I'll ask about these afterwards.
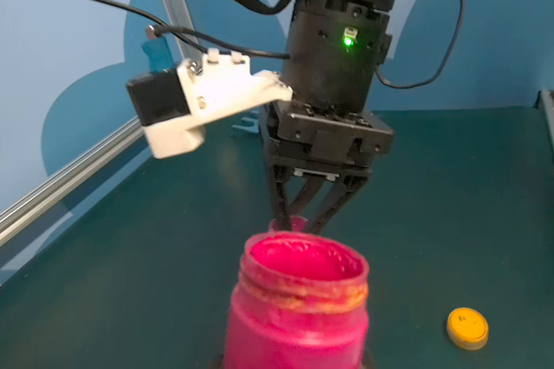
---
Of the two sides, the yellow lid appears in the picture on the right.
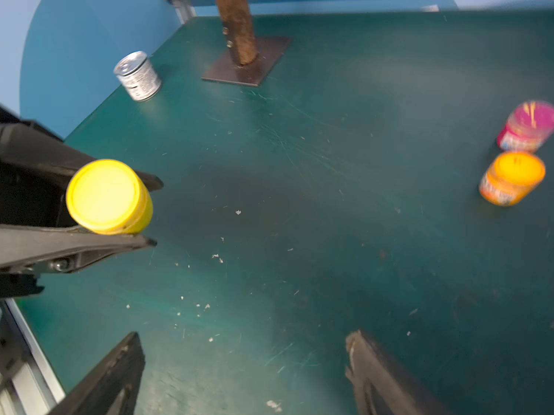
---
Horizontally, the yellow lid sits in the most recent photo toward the right.
